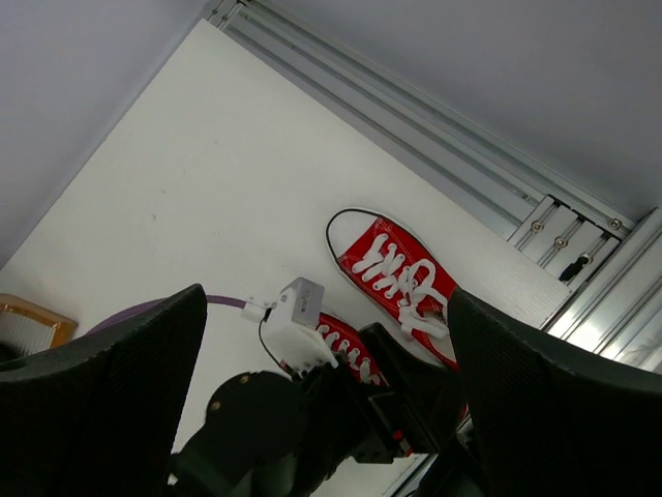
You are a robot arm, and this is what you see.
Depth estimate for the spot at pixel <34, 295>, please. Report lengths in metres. Roughly 0.679 metres.
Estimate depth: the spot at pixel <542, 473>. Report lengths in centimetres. Roughly 8.4 centimetres.
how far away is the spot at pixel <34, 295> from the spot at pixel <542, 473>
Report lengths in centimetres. Roughly 81.0 centimetres.
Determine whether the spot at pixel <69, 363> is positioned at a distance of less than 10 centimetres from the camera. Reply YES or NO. YES.
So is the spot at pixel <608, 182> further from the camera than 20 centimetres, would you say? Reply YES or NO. YES.
